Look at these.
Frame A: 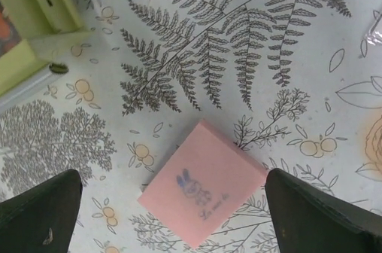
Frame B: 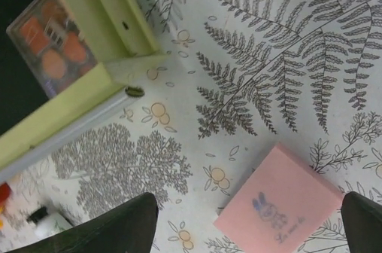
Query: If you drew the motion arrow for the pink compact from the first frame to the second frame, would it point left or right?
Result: Right.
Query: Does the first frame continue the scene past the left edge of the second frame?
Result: No.
